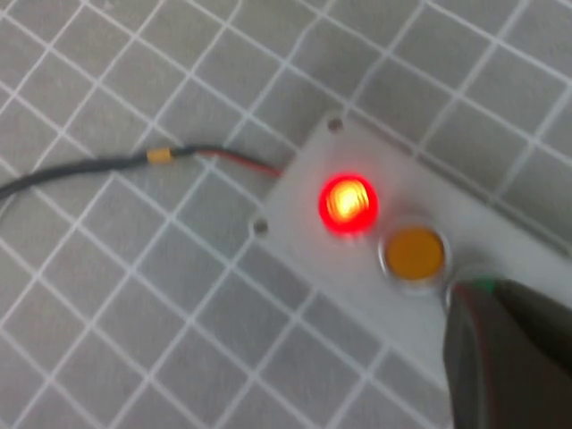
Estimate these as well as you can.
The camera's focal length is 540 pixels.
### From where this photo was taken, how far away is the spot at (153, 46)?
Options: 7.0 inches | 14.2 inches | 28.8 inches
14.2 inches

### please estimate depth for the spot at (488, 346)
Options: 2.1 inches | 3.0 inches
3.0 inches

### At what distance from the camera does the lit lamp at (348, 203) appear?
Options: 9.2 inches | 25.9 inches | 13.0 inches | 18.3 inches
9.2 inches

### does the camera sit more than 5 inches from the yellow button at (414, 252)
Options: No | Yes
Yes

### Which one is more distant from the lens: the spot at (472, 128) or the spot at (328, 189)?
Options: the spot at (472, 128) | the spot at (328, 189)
the spot at (472, 128)

